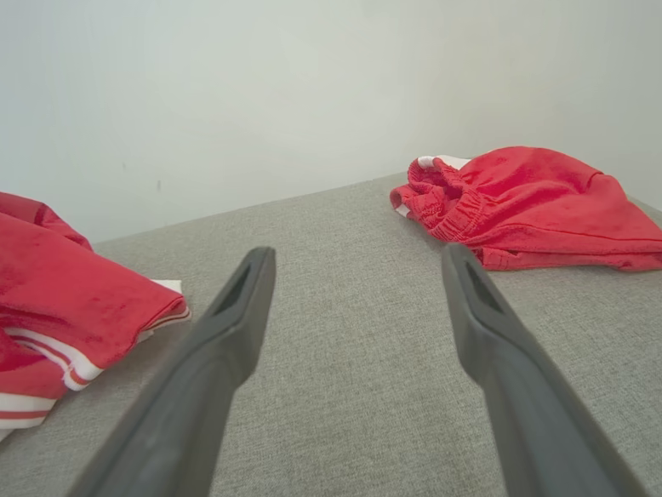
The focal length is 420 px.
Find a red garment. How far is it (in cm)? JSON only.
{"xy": [537, 211], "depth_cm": 28.5}
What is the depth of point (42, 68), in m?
0.489
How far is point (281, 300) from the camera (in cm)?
28.6
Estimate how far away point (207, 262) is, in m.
0.343
